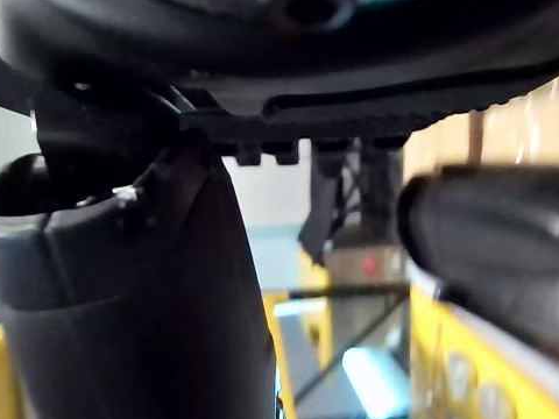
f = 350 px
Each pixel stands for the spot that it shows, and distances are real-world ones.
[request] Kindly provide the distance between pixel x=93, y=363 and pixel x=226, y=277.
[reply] Around 26 mm.
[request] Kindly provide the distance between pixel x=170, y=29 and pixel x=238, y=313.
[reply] Around 54 mm.
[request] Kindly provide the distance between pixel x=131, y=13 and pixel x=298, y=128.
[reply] Around 44 mm.
